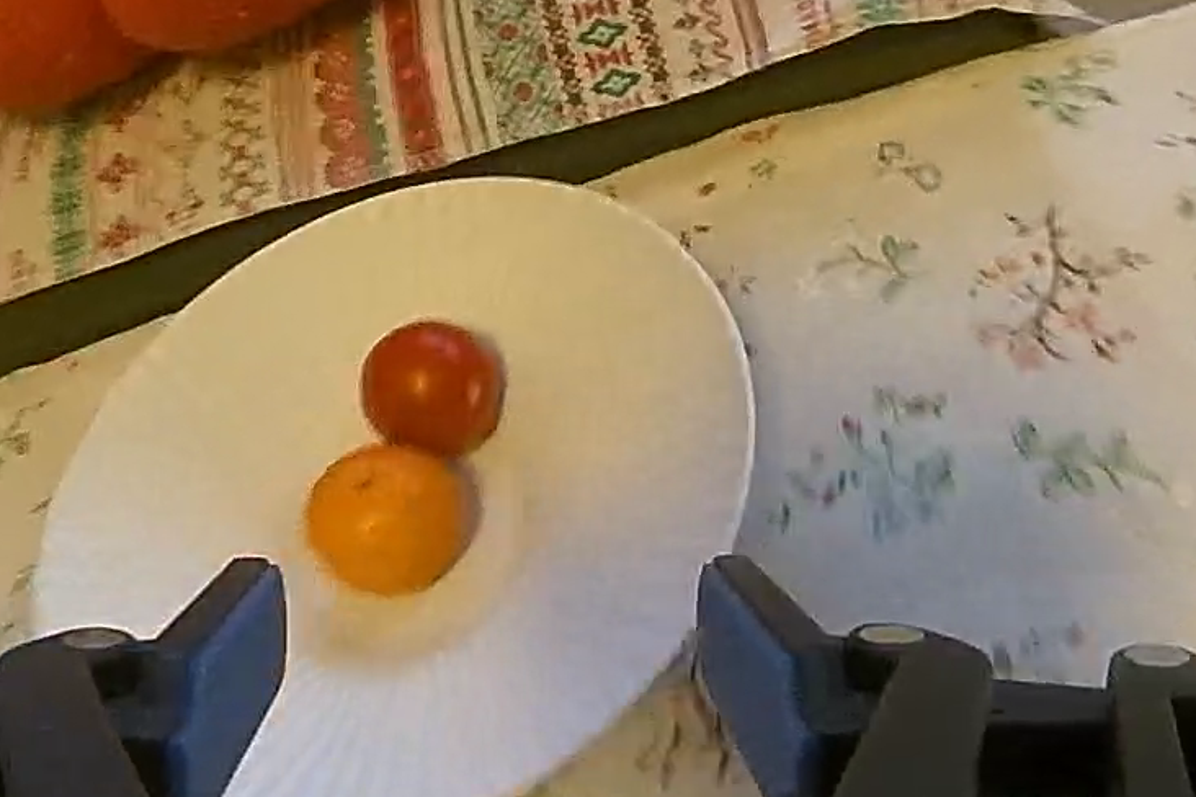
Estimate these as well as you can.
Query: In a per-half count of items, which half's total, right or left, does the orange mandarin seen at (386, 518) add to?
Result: left
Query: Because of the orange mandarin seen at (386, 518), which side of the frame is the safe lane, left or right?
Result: right
